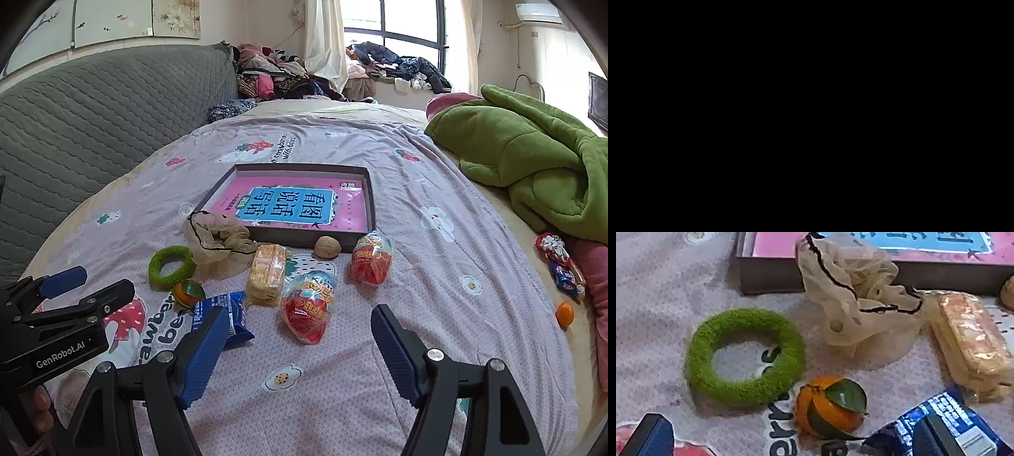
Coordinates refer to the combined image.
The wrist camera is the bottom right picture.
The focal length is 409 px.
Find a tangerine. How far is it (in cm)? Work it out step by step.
Position in the image: (828, 407)
Edge pixels: (793, 408), (866, 408)
Apparent size = 866 − 793 = 73 px
Real size ≈ 4.2 cm
Depth = focal length × real size ÷ apparent size = 409 × 4.2 ÷ 73 = 23.5 cm
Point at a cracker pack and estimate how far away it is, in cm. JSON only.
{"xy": [972, 346], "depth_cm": 23.7}
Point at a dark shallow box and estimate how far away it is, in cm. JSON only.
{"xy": [979, 276], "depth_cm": 30.7}
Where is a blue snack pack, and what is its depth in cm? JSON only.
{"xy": [971, 429], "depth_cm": 20.0}
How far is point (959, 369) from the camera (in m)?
0.24
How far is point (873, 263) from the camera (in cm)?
28.2
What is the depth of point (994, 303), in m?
0.31
